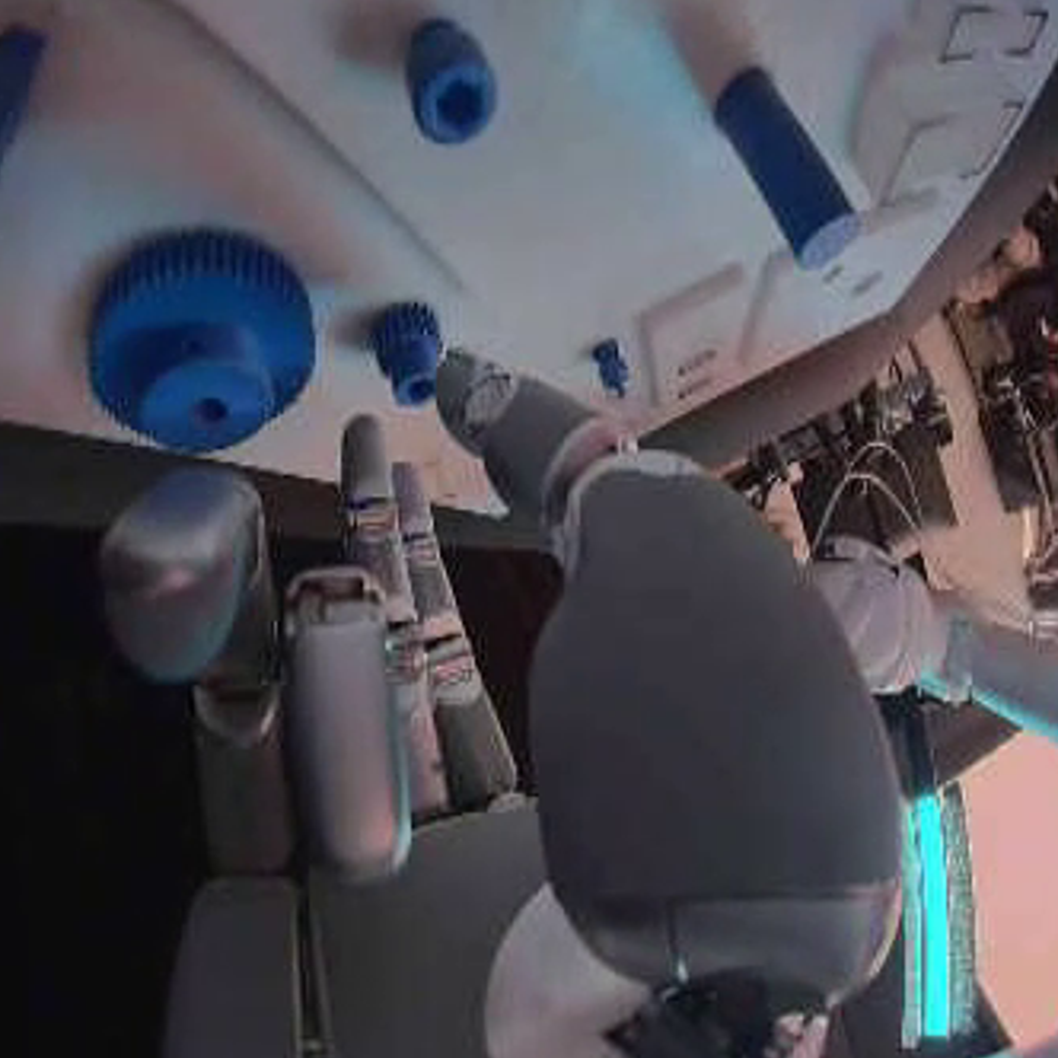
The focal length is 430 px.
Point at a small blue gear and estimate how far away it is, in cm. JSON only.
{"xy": [412, 339], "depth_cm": 12.3}
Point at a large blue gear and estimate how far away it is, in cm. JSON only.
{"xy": [195, 339], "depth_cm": 7.6}
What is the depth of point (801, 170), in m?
0.073
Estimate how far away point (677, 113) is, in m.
0.081
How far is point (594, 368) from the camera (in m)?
0.207
